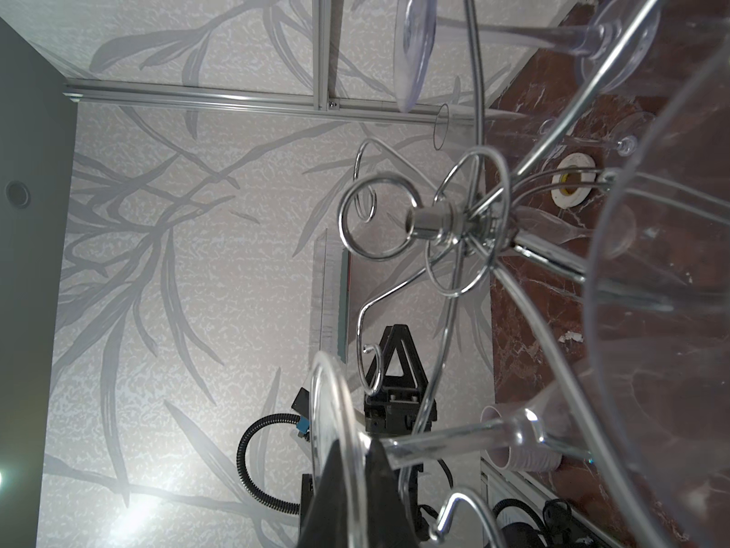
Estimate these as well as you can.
Query: Tell me if point (386, 85) is farther away than point (367, 529).
A. Yes
B. No
Result: A. Yes
Query: How far from the camera would you say point (324, 71) is?
A. 24.7 inches
B. 51.7 inches
Result: A. 24.7 inches
Query: Is it point (421, 388) or point (354, 280) that's closer to the camera?
A. point (354, 280)
B. point (421, 388)
Result: B. point (421, 388)
Query: How far off is point (267, 479) from whoever took this picture?
A. 25.9 inches
B. 52.8 inches
C. 18.1 inches
D. 37.0 inches
Result: A. 25.9 inches
Query: Tell me the distance from the viewpoint to point (341, 272).
A. 28.1 inches
B. 15.1 inches
C. 8.1 inches
Result: A. 28.1 inches
Query: I want to know how far point (354, 280) is from point (421, 388).
A. 83.5 inches
B. 49.6 inches
C. 17.5 inches
D. 29.5 inches
Result: C. 17.5 inches
Query: how far point (341, 272) from point (367, 529)
A. 49.1 inches
B. 25.8 inches
Result: B. 25.8 inches
Query: how far is it point (324, 71) to point (386, 85)
A. 5.9 inches
B. 1.5 inches
C. 3.0 inches
Result: A. 5.9 inches
